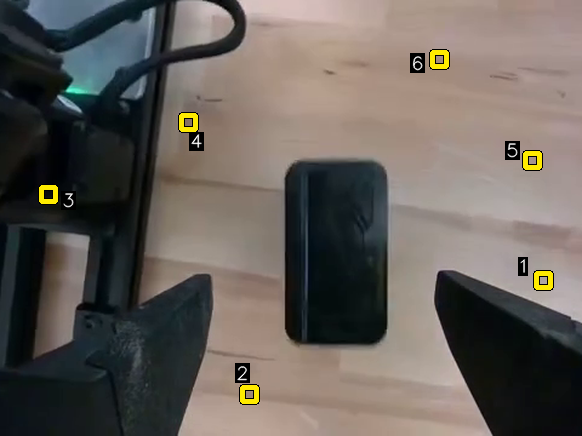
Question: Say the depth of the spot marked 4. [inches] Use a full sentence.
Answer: The z-distance from the camera to the spot marked 4 is 8.1 inches.

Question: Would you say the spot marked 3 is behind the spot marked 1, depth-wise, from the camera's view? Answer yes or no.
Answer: No

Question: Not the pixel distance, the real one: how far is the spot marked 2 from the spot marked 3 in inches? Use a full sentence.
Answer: A straight line from the spot marked 2 to the spot marked 3 would be 5.5 inches long.

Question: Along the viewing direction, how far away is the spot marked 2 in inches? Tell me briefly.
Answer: The depth of the spot marked 2 is 8.1 inches.

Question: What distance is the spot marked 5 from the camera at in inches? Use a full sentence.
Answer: Along the camera's viewing axis, the spot marked 5 is 7.8 inches out.

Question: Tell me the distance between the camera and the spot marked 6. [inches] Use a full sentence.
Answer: In camera coordinates, the spot marked 6 has a depth of 7.9 inches.

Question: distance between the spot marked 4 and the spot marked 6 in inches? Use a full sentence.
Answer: The distance separating the spot marked 4 and the spot marked 6 is roughly 5.2 inches.

